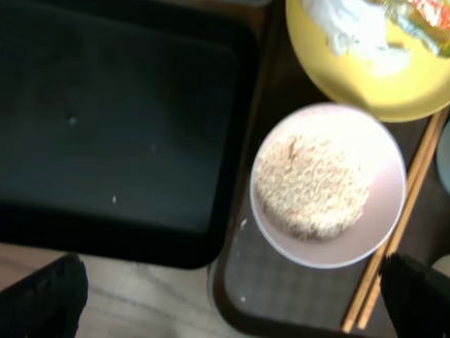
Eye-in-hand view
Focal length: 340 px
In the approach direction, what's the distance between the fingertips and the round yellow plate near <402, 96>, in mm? About 218 mm
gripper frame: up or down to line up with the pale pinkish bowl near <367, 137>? Down
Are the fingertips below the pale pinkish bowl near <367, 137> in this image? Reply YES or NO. YES
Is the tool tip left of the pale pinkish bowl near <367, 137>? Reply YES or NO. YES
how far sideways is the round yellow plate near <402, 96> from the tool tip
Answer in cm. 15.1 cm right
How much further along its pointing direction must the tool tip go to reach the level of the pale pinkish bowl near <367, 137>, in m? About 0.167 m
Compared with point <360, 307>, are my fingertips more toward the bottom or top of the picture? Top
